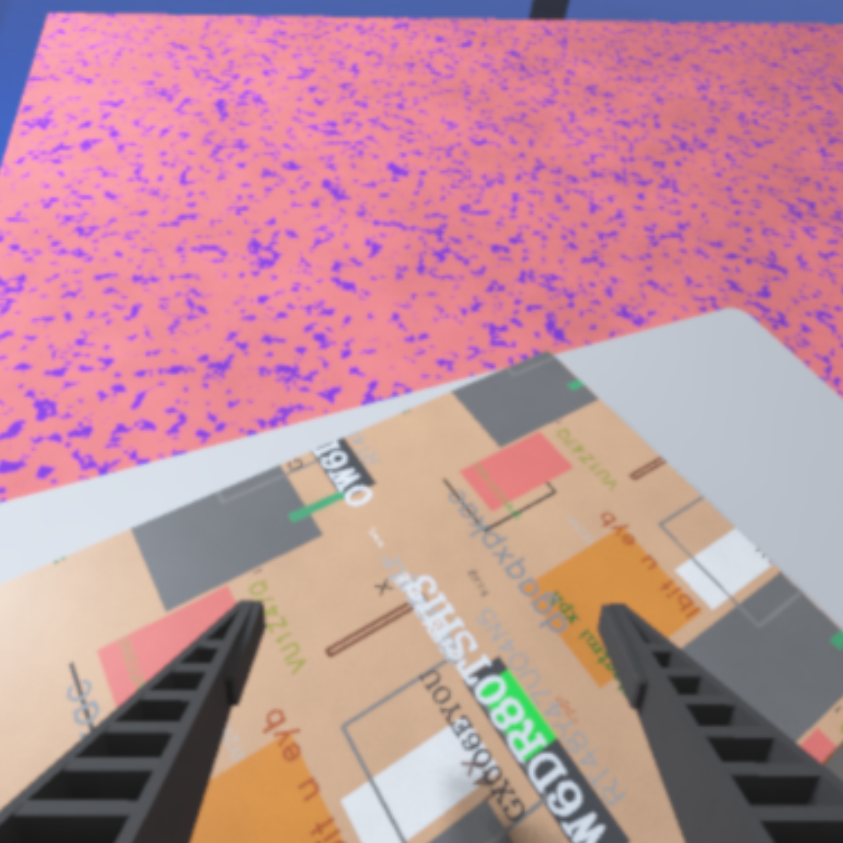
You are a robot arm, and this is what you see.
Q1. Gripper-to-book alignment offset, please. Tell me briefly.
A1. Correction is 0.8 centimetres to the left and 3.9 centimetres down.

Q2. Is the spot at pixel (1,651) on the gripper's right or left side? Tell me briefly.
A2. Confirmed: left.

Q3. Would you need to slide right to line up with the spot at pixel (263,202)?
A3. no

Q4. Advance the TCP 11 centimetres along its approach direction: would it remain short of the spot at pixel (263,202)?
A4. yes

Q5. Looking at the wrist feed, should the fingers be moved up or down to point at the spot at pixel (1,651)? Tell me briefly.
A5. Head down to aim at the spot at pixel (1,651).

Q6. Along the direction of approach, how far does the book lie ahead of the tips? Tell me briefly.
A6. 2.3 centimetres forward.

